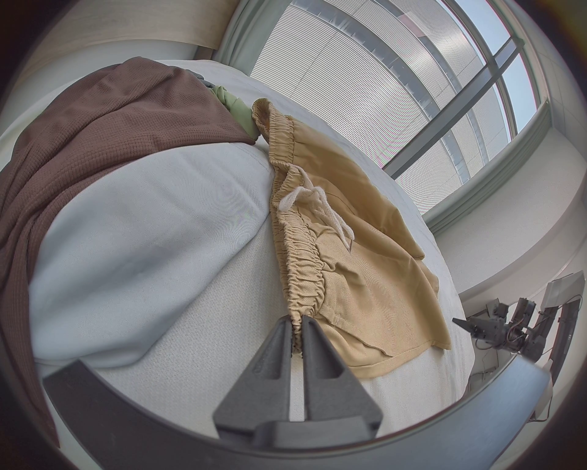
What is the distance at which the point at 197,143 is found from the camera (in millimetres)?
113

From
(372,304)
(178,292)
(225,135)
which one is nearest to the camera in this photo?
(178,292)

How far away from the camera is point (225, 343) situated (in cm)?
8.5

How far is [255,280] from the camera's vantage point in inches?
4.77

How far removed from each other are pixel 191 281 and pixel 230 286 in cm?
2.9

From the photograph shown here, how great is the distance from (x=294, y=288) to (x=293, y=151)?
0.149m

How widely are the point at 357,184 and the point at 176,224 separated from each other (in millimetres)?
206

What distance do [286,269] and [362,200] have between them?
0.166 meters

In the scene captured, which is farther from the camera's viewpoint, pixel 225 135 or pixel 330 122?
pixel 330 122

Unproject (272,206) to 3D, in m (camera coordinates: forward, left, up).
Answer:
(0.158, 0.021, 0.029)

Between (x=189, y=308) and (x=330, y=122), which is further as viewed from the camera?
(x=330, y=122)

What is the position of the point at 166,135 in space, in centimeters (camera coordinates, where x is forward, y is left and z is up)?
(8.9, 9.9, 7.8)

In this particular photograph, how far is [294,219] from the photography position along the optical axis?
14.3cm

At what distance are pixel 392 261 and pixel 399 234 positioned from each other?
5.8 centimetres

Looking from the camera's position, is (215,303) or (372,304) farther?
(372,304)

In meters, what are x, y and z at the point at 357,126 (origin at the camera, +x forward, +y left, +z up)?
(1.015, -0.495, 0.834)

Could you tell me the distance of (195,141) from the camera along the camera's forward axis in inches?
4.31

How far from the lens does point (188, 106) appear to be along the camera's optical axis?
0.123 meters

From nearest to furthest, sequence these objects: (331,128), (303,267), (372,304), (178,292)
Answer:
(178,292)
(303,267)
(372,304)
(331,128)

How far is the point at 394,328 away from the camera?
16.8 centimetres

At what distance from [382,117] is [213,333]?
1.477 metres

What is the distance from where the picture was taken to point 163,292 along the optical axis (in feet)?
0.233

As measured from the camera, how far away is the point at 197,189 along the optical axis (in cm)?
9.9
